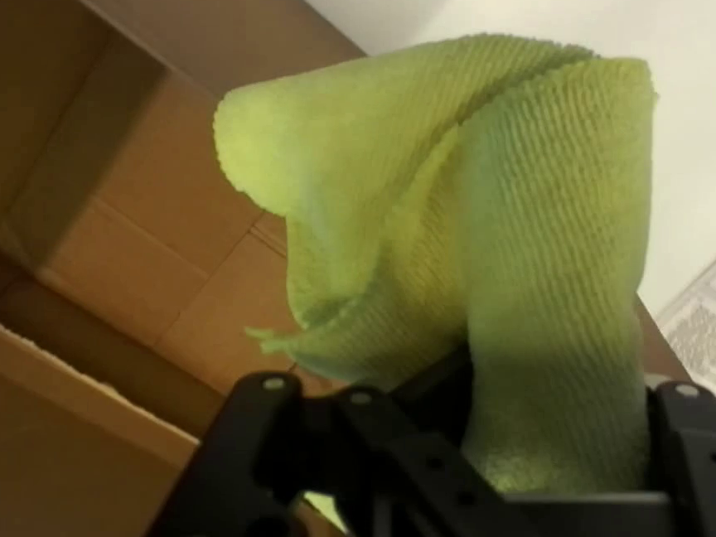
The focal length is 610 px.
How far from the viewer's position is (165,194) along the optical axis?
1.762ft

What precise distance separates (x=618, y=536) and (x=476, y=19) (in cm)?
43.4

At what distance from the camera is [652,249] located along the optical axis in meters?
0.52

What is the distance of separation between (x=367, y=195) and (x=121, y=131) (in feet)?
1.41

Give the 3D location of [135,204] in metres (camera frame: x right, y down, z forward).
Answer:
(-0.193, -0.056, 0.544)

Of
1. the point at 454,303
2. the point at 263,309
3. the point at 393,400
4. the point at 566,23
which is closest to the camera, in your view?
the point at 393,400

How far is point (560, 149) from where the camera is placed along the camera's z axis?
12.6cm

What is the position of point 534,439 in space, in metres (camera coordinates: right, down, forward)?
(0.038, 0.037, 0.128)

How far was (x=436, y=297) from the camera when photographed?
14.3 cm

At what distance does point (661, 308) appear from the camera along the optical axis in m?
0.55

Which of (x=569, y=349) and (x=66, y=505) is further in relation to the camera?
(x=66, y=505)

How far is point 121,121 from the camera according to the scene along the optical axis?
51.0 cm

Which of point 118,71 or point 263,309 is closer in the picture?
point 118,71

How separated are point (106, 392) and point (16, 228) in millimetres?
168

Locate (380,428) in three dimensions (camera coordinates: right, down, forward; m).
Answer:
(0.004, 0.029, 0.111)

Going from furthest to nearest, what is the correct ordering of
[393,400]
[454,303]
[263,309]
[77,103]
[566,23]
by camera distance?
[263,309] → [77,103] → [566,23] → [454,303] → [393,400]

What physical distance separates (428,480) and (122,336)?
0.58 metres

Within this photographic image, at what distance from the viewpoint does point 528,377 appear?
0.13 metres

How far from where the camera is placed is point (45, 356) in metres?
0.54

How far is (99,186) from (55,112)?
71 millimetres

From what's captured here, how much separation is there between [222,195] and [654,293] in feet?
1.31

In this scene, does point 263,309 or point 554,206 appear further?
point 263,309

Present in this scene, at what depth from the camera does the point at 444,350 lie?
14.6cm
